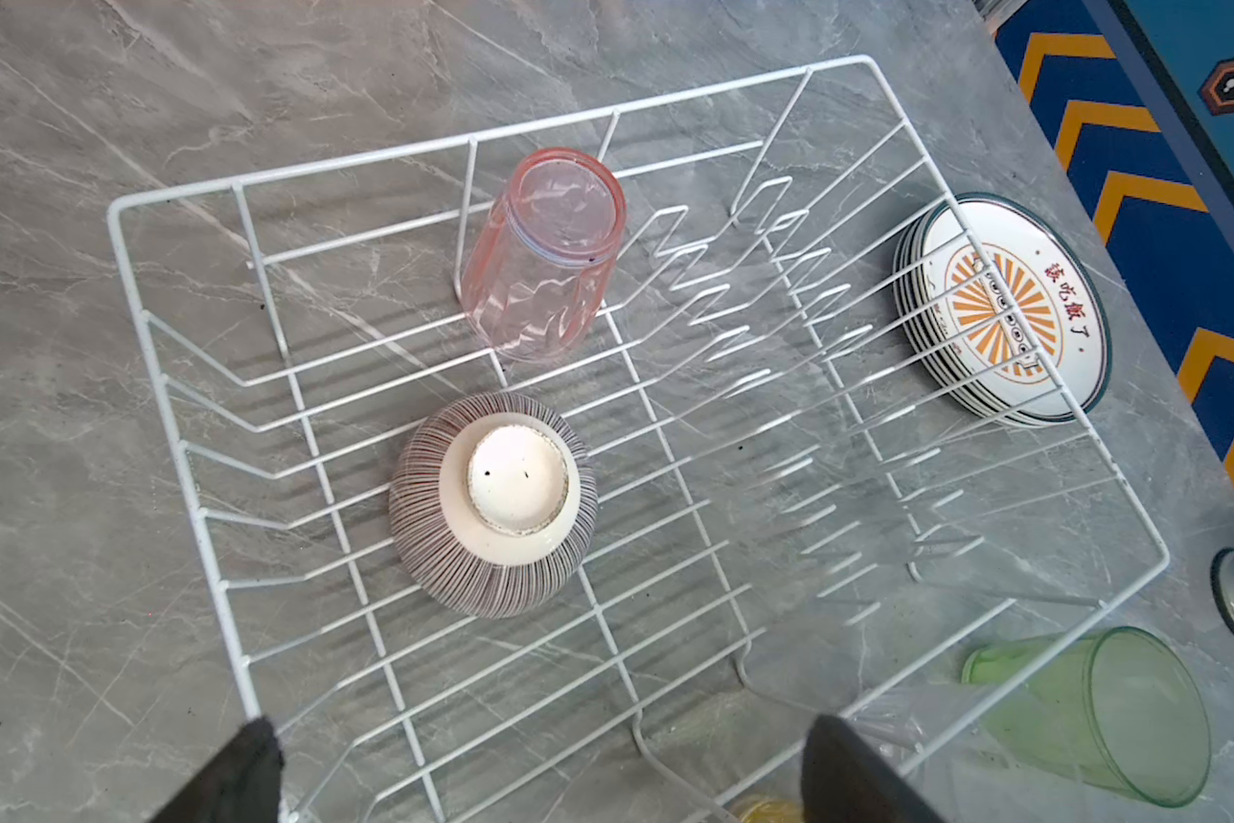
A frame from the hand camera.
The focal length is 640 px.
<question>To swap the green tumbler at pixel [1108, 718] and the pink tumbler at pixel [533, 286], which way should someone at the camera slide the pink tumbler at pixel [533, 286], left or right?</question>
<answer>right</answer>
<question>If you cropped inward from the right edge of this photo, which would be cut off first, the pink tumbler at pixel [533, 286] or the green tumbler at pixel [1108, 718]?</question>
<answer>the green tumbler</answer>
